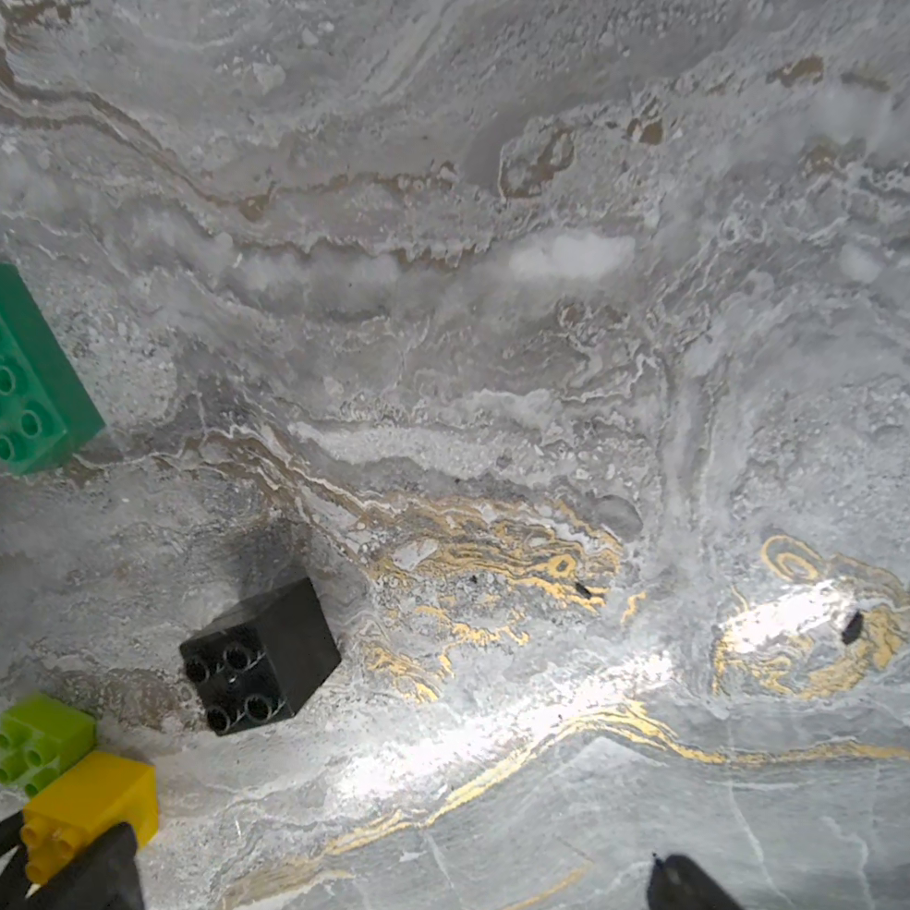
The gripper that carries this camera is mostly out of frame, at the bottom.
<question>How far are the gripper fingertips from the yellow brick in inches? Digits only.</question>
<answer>7.8</answer>
